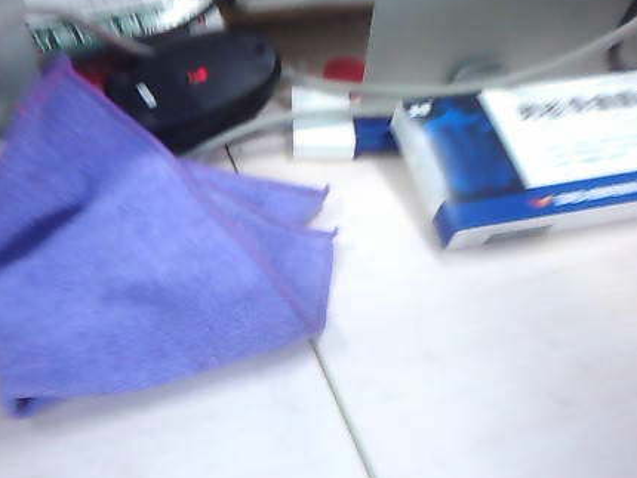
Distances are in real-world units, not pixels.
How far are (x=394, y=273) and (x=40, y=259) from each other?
0.179 meters

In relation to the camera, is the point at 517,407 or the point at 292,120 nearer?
the point at 517,407

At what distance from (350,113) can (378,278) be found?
0.125 meters

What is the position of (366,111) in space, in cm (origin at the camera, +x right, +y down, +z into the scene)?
(3.1, -8.2, 43.2)

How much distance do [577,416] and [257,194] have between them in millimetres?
189

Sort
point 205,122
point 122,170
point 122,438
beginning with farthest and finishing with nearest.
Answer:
point 205,122 → point 122,170 → point 122,438

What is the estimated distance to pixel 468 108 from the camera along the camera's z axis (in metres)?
0.411

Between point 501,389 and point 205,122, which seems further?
point 205,122

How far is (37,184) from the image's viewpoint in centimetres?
30.9

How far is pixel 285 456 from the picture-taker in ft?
0.936

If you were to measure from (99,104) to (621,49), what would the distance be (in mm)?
350

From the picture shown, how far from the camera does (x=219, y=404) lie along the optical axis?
0.983 feet

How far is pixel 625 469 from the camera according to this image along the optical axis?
29.6 cm

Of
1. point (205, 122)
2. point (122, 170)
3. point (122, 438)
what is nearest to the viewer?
point (122, 438)

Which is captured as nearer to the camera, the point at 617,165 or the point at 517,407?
the point at 517,407

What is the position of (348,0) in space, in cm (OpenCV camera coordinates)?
(2.0, -16.2, 45.9)

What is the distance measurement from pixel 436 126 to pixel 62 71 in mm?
209

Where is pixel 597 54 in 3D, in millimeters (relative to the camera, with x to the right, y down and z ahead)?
(190, -126, 469)

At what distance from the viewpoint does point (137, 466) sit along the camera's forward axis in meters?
0.277

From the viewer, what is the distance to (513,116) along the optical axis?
413mm

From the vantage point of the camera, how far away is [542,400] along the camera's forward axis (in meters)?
0.317

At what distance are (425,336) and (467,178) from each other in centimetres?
9.9

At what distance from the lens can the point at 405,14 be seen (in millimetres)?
418
